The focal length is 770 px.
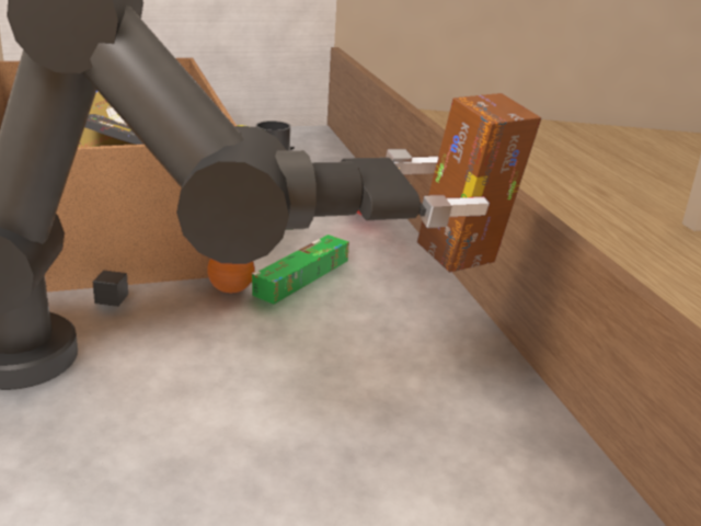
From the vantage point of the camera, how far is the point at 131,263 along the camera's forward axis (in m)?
1.157

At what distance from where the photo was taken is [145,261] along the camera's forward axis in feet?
3.814

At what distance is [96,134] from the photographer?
1.318 metres

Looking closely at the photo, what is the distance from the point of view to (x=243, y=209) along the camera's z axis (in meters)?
0.735

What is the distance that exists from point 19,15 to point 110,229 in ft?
1.430

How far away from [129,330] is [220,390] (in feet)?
0.635

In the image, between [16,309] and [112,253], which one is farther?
[112,253]

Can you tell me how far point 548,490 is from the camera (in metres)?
0.829

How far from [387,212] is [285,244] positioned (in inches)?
21.85

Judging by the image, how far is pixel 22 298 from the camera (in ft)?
2.853

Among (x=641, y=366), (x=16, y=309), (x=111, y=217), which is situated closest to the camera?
(x=641, y=366)

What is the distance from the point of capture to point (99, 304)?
3.647ft

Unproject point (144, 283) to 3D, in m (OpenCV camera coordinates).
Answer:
(-0.319, 0.031, 1.178)

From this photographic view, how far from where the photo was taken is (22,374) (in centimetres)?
90.7

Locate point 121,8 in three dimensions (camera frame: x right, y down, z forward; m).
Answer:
(-0.228, -0.253, 0.754)

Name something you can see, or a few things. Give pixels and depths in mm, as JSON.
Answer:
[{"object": "cube", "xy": [110, 288], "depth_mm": 1098}, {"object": "box", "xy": [479, 170], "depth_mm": 828}]

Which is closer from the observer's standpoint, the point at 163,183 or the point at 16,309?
the point at 16,309

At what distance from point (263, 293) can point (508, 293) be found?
35.5cm
